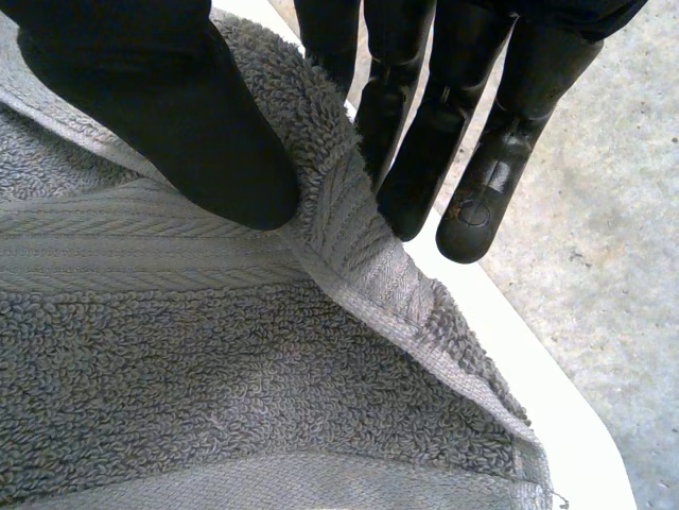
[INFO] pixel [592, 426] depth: 21.3 in
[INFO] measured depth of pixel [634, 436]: 22.1 in
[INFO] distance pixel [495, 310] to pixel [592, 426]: 7.7 in
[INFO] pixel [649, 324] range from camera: 20.6 in
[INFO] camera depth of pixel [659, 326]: 20.4 in
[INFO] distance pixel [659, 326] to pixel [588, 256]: 4.7 in
